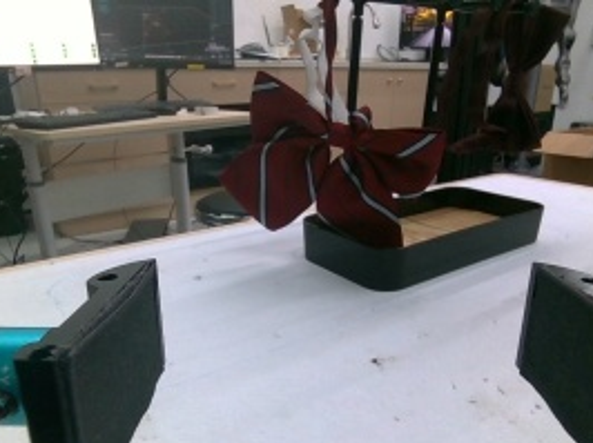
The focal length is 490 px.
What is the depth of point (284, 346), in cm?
25.9
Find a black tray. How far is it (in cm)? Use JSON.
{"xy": [386, 270], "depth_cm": 31.6}
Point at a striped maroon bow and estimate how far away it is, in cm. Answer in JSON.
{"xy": [282, 176], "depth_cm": 33.8}
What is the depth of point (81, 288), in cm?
33.0
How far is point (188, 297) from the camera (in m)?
0.317
